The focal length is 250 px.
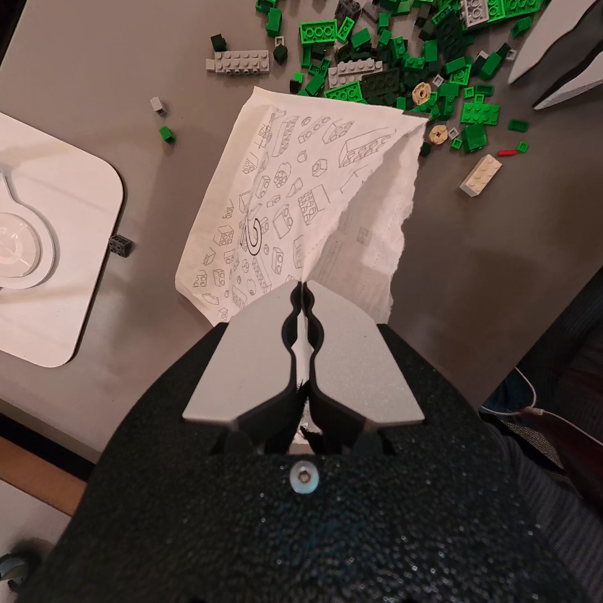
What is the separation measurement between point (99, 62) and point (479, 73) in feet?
1.12

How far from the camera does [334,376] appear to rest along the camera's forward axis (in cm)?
7.5

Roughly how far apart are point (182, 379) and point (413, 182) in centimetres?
13.1

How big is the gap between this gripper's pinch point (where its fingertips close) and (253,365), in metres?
0.07

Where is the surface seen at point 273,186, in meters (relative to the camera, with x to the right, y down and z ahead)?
(-0.019, -0.076, 0.166)

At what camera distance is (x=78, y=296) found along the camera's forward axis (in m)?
0.26

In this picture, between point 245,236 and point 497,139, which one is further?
point 497,139

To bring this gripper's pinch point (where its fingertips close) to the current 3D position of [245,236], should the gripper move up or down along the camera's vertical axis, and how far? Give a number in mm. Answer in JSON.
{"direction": "up", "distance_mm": 38}

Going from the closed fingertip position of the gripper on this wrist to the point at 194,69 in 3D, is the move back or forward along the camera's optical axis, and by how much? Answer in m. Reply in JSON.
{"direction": "forward", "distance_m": 0.086}

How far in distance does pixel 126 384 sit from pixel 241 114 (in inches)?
11.57

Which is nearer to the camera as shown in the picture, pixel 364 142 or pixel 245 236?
pixel 364 142

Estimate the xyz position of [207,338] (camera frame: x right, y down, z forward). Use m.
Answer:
(-0.033, 0.013, 0.089)

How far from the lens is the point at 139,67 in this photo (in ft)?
0.75

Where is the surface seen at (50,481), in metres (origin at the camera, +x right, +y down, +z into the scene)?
(-0.262, 0.188, 0.264)

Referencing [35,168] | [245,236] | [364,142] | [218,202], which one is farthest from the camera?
[35,168]

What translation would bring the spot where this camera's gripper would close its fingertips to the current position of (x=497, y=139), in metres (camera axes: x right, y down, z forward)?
(0.184, -0.142, 0.093)

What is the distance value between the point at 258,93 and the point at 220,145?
0.06 meters

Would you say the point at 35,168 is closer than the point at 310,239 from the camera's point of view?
No

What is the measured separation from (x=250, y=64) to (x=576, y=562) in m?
0.45

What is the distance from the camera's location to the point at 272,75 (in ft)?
0.76

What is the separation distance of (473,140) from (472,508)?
28.8cm

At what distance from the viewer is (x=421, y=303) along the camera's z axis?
0.26m

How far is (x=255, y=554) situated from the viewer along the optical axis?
0.04 meters

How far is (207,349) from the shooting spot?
0.276 feet

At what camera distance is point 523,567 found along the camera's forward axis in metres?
0.04

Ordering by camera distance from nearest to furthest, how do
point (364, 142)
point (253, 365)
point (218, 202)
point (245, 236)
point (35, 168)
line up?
point (253, 365)
point (364, 142)
point (245, 236)
point (218, 202)
point (35, 168)

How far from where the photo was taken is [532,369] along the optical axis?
0.882ft
